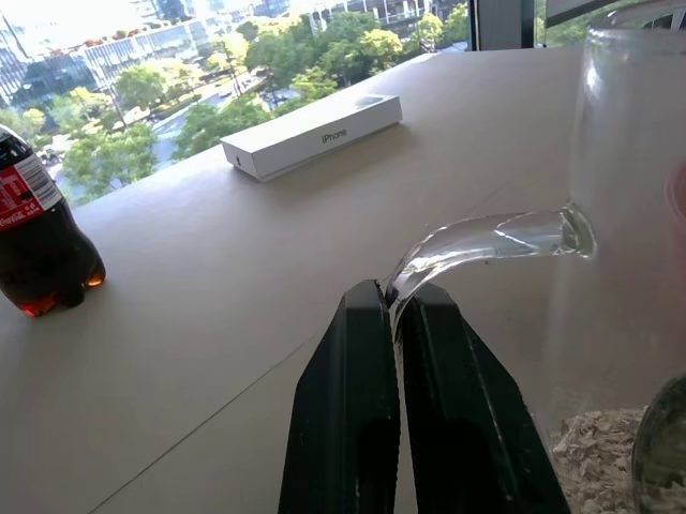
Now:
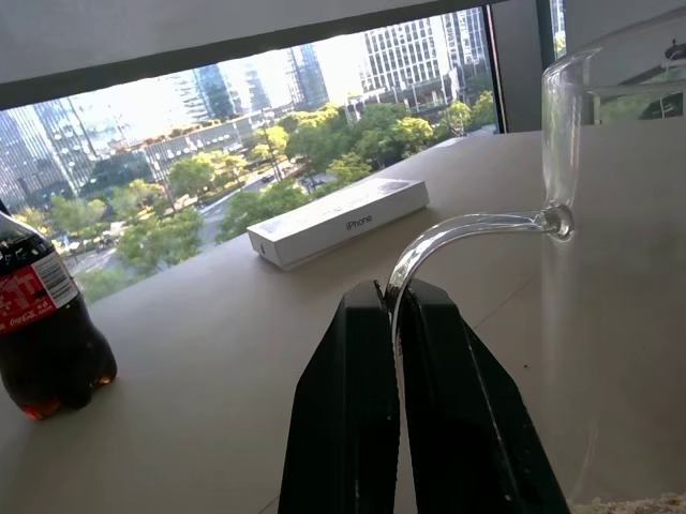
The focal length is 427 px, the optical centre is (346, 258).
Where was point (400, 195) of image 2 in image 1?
[374, 110]
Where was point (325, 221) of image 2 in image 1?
[301, 133]
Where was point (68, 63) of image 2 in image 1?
out of view
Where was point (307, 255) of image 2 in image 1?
[283, 167]
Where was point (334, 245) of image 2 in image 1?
[310, 158]
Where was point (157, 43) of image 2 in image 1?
out of view
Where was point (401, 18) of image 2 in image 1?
out of view
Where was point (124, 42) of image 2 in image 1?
out of view
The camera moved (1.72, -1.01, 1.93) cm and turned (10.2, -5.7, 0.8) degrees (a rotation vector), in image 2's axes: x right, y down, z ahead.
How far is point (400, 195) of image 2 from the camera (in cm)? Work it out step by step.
In image 1: (374, 110)
Lens distortion: small
Without the rotation = (374, 110) rotated by (-10.2, 5.7, -0.8) degrees = (414, 189)
Shift in x = 414 - 400 = 14 px
Pixels from centre = 414 - 346 = 68 px
Depth = (focal length * move right - pixels from centre * move ahead) / shift = (427 * 1.72 - 68 * 1.93) / 14 = (734.44 - 131.24) / 14 = 603.2 / 14 = 43.1 cm
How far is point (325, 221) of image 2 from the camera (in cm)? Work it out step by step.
In image 1: (301, 133)
Lens distortion: small
Without the rotation = (301, 133) rotated by (-10.2, 5.7, -0.8) degrees = (343, 213)
Shift in x = 343 - 325 = 18 px
Pixels from centre = 343 - 346 = -3 px
Depth = (focal length * move right - pixels from centre * move ahead) / shift = (427 * 1.72 - (-3) * 1.93) / 18 = (734.44 - (-5.79)) / 18 = 740.23 / 18 = 41.1 cm
